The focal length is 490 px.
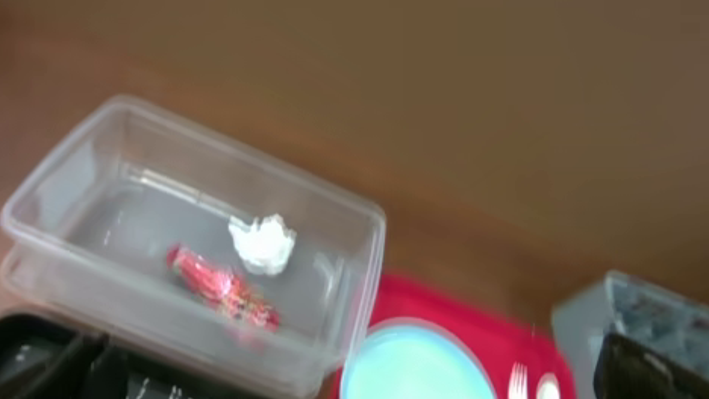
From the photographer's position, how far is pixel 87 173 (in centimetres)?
50.4

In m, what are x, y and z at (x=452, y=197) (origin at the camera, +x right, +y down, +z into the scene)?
(0.153, -0.003, 0.770)

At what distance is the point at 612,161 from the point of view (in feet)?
2.254

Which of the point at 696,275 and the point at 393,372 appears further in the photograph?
the point at 696,275

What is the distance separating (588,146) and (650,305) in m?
0.231

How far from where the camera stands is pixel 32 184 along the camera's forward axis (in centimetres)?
41.2

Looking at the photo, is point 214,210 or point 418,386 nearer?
point 418,386

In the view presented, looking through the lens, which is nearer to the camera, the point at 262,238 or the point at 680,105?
the point at 262,238

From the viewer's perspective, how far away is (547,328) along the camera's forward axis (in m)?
0.669

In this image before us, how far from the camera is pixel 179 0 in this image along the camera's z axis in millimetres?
622

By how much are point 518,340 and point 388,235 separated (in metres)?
0.214

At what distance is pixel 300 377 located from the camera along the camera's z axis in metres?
0.473

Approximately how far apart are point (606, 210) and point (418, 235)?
307mm

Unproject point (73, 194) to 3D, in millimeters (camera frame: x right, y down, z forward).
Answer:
(-280, -5, 492)

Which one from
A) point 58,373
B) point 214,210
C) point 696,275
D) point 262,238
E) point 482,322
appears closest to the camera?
point 58,373

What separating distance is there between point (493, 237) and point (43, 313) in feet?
1.901

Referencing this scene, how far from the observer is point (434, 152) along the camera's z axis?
725 mm

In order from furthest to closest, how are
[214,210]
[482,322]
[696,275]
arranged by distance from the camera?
[696,275]
[482,322]
[214,210]

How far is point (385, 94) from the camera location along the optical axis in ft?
2.197

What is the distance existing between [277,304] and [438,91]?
0.344 metres

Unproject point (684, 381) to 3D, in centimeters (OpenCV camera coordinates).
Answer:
(4.8, 2.7, 7.1)

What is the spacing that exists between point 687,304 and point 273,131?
61.8cm

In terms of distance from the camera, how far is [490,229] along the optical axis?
0.757 meters
